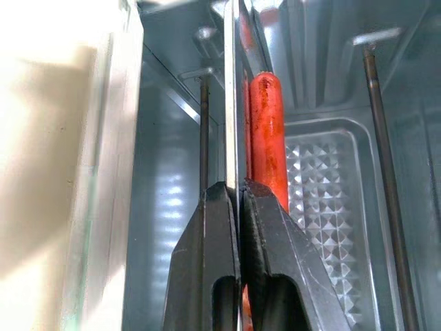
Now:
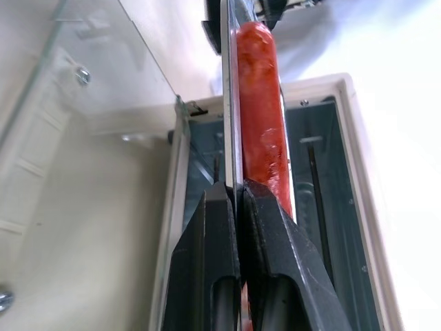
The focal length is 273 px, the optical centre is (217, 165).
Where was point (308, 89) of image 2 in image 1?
out of view
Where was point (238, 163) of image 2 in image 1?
moved
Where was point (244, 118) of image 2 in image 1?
moved
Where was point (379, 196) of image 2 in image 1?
out of view
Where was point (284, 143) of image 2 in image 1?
moved
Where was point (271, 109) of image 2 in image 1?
moved
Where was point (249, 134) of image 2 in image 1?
moved
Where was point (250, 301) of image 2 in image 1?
on the gripper
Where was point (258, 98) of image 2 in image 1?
moved
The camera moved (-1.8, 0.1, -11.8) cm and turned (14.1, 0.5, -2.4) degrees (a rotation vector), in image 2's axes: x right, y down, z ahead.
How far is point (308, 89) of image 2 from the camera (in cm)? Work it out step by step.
Same point in image 1: out of view, so can't triangulate
Estimated depth ≈ 23.3 cm
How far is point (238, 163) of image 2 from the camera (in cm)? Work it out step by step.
Same point in image 1: it moved, so can't triangulate
Estimated depth ≈ 9.6 cm
